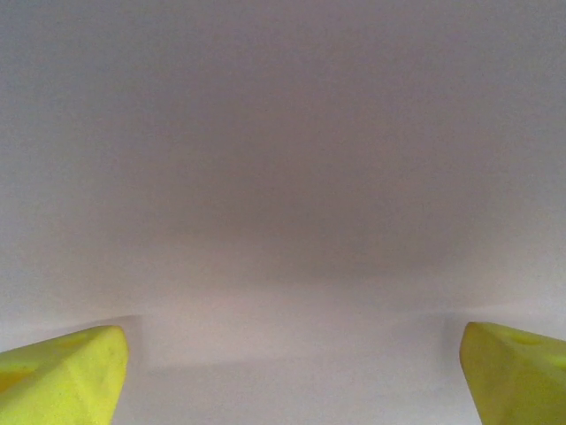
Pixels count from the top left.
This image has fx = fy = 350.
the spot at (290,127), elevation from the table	0.000 meters
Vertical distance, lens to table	0.082 meters
